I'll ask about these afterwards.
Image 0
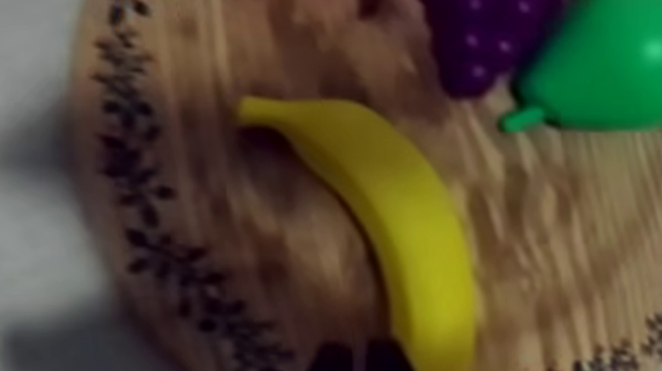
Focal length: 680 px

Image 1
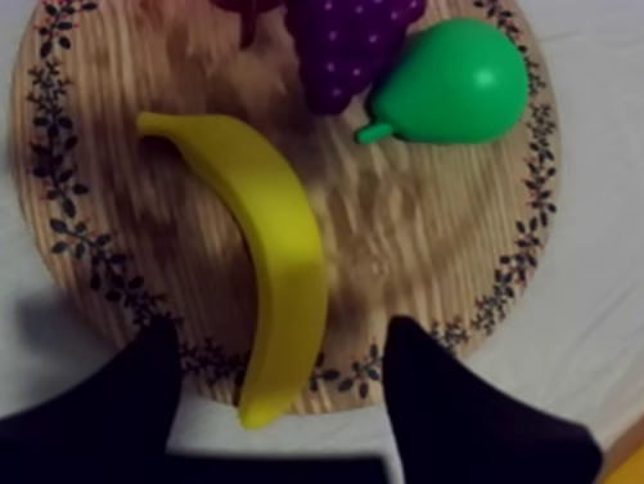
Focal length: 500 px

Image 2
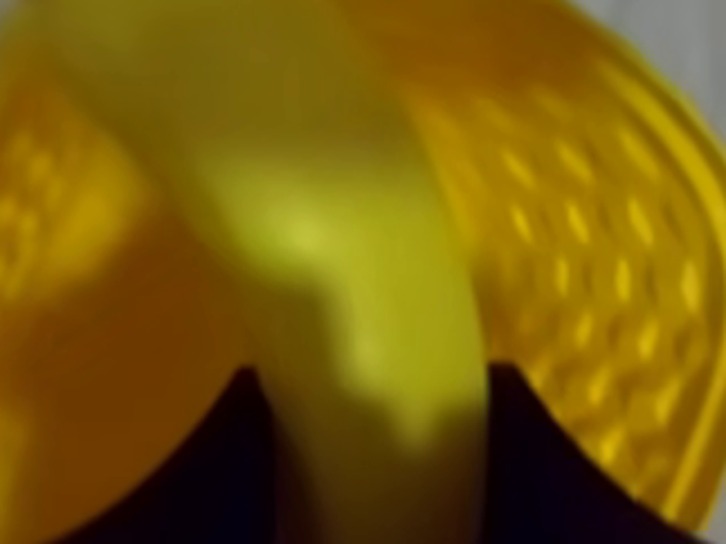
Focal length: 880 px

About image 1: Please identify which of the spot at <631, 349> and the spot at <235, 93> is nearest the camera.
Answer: The spot at <235, 93>
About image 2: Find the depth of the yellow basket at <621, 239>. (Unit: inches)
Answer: 9.0 inches
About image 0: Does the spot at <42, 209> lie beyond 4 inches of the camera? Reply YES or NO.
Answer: YES
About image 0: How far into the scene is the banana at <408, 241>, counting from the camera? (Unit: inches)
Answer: 8.9 inches
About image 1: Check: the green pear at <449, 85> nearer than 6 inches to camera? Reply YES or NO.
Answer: NO
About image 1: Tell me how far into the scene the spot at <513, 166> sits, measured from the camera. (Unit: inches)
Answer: 10.7 inches
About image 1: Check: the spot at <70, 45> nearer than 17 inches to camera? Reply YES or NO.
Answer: YES
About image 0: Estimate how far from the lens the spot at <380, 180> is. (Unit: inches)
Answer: 9.0 inches
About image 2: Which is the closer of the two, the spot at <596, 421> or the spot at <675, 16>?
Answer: The spot at <596, 421>
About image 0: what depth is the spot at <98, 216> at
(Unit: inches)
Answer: 9.1 inches
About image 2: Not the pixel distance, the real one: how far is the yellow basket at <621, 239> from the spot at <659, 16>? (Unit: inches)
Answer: 4.7 inches
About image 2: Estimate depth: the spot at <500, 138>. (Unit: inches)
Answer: 9.4 inches
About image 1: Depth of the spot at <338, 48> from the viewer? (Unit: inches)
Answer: 8.5 inches
